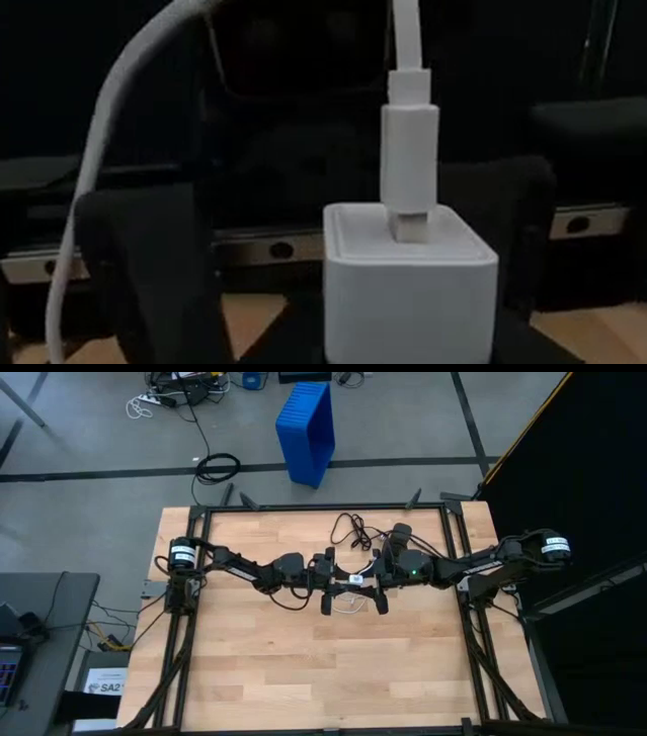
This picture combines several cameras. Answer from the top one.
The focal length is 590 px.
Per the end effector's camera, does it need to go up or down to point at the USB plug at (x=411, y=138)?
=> up
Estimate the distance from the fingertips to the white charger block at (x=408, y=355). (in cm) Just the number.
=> 3.3
